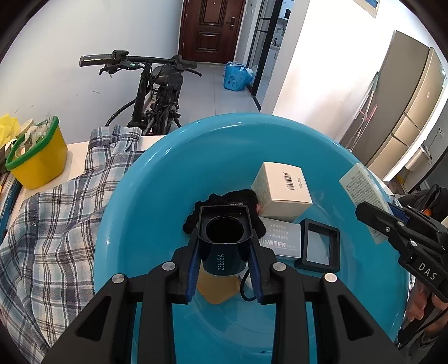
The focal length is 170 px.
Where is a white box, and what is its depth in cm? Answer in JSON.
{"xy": [279, 185], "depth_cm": 19.4}
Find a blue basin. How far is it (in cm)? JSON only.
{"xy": [215, 154], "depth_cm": 19.6}
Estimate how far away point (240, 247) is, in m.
0.09
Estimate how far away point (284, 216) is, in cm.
20.7
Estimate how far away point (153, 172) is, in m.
0.14
